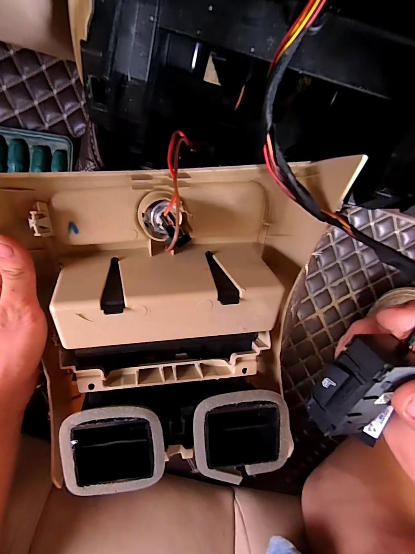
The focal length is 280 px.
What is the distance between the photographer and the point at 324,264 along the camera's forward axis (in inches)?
21.93

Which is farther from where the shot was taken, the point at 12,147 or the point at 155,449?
the point at 12,147

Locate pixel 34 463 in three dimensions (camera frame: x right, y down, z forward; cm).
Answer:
(-15.9, 17.2, 21.7)

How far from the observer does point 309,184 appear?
0.22 metres

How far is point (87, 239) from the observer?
20.8 centimetres

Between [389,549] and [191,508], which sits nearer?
[389,549]

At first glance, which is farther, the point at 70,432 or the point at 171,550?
the point at 171,550

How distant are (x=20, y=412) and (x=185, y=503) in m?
0.20

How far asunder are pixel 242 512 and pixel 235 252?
0.889 feet

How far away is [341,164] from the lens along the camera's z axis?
0.20 meters

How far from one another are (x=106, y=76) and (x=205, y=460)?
25.2 cm

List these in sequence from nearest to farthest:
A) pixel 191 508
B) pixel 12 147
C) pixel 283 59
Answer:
1. pixel 283 59
2. pixel 191 508
3. pixel 12 147

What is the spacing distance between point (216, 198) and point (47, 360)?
0.667 feet

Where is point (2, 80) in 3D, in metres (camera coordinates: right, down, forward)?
(-0.322, -0.296, 0.450)

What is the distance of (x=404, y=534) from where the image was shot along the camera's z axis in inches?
7.94

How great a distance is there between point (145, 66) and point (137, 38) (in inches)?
0.50

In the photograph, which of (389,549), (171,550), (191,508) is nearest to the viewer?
(389,549)

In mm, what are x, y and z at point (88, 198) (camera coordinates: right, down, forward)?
(-84, -51, 195)

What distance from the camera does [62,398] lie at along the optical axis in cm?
24.4

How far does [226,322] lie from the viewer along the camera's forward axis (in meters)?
0.20

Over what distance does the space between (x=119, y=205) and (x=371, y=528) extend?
1.001 feet

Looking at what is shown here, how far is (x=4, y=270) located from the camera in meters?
0.17

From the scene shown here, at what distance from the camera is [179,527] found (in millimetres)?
244
